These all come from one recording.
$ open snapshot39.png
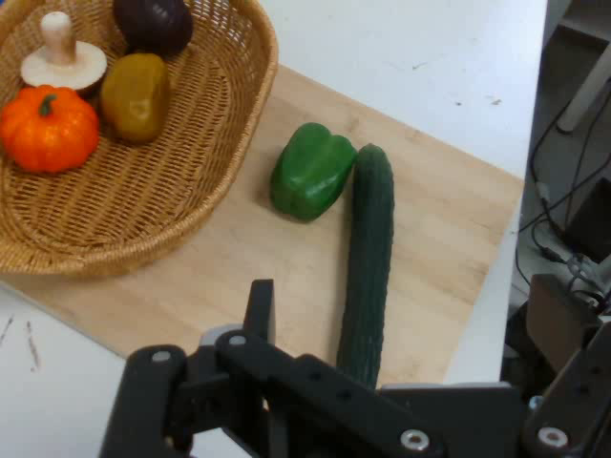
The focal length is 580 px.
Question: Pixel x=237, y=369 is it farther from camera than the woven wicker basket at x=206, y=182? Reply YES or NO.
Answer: NO

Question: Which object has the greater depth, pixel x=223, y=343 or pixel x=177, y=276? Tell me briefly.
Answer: Of pixel x=223, y=343 and pixel x=177, y=276, the one farther from the camera is pixel x=177, y=276.

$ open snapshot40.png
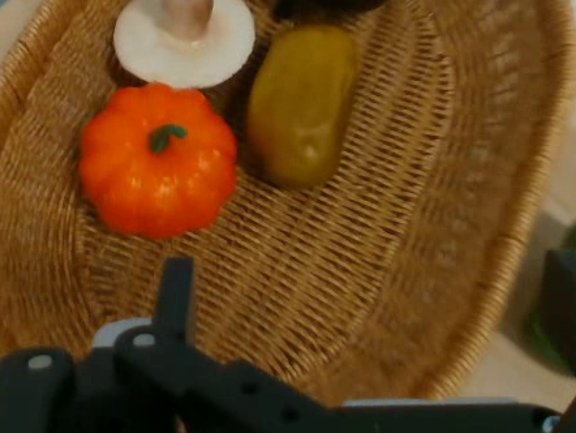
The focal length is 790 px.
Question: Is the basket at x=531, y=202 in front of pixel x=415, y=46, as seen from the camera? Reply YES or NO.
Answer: YES

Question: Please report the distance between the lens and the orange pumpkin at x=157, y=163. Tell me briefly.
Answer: The orange pumpkin at x=157, y=163 is at a depth of 38.9 centimetres.

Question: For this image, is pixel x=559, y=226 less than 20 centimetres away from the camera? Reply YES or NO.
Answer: NO

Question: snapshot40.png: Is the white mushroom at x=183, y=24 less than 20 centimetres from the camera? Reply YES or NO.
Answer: NO

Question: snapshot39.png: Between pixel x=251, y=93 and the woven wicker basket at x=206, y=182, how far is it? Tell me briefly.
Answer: The distance of the woven wicker basket at x=206, y=182 from pixel x=251, y=93 is about 11.4 centimetres.

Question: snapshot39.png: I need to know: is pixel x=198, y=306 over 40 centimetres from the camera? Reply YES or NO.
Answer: YES

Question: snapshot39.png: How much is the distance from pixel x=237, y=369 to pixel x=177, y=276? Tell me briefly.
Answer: Measured in 3D, the distance from pixel x=237, y=369 to pixel x=177, y=276 is 39.7 centimetres.

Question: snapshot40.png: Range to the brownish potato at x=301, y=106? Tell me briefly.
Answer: The brownish potato at x=301, y=106 lies at roughly 40.8 centimetres from the camera.

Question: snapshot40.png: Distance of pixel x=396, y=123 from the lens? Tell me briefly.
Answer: Along the camera's viewing axis, pixel x=396, y=123 is 46.7 centimetres out.

